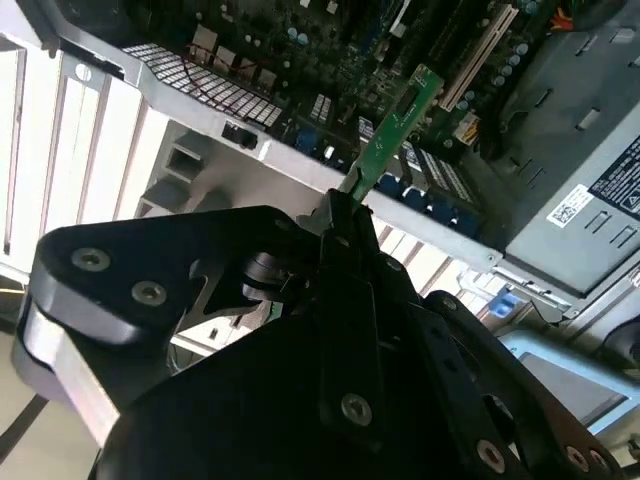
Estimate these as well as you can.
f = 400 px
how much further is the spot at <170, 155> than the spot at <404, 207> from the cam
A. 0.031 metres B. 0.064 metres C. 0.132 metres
C
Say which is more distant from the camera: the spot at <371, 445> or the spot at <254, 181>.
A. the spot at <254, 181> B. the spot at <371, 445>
A
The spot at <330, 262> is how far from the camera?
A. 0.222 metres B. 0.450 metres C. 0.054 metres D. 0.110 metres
D
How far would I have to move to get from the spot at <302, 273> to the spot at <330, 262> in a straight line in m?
0.011 metres
